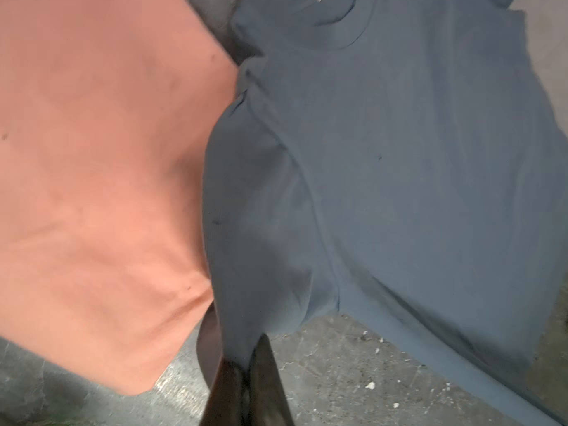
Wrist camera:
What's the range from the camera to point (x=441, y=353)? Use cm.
roughly 38.7 cm

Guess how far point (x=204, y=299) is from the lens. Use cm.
roughly 21.1 cm

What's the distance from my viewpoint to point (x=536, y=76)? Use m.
roughly 0.461 m

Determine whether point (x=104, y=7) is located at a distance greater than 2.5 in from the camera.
yes

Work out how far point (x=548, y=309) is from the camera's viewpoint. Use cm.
roughly 52.7 cm

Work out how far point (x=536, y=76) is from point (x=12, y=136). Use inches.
roughly 25.2 in

